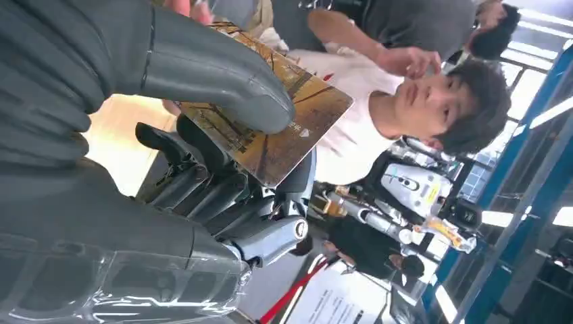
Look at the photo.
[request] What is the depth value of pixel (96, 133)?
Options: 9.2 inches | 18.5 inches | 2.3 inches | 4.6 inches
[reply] 18.5 inches
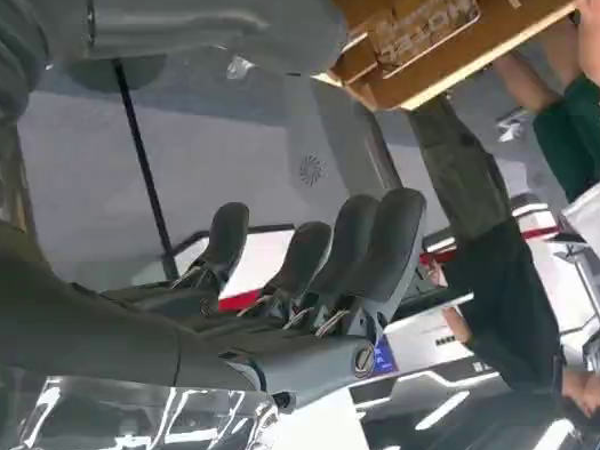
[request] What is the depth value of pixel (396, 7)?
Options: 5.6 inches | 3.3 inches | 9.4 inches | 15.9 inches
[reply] 9.4 inches
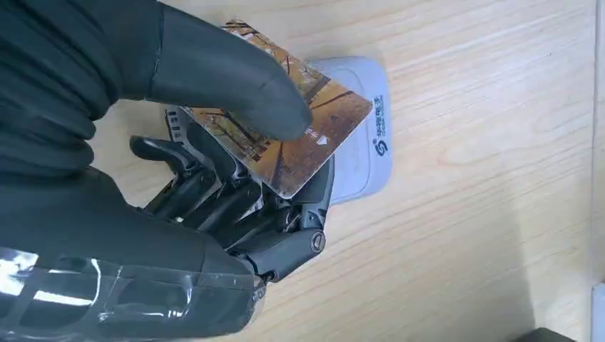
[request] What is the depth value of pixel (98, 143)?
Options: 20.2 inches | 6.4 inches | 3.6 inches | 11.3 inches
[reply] 6.4 inches
